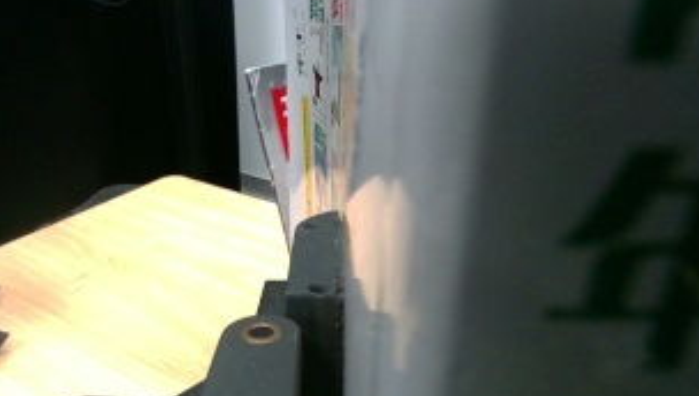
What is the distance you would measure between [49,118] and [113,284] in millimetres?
1281

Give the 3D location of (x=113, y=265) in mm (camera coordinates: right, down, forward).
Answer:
(-286, 83, 594)

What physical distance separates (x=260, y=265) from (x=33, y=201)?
1.40 metres

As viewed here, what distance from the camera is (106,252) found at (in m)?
0.62

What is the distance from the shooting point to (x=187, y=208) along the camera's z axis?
73.9 cm

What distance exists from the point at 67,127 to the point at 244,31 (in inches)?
28.23

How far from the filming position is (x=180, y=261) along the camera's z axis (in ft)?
1.98

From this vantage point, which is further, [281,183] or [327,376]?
[281,183]

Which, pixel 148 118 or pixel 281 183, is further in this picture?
pixel 148 118

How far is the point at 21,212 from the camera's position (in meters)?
1.61

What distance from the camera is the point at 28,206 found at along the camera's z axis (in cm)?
162.2

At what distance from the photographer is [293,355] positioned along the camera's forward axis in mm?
75

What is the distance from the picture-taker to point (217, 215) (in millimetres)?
721

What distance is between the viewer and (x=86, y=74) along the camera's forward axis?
1632 millimetres

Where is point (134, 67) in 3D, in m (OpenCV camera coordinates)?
(-0.757, -0.456, 1.753)

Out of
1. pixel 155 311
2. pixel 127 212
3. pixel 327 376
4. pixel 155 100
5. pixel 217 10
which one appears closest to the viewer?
pixel 327 376

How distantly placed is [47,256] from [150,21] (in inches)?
53.84

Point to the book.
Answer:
(566, 208)
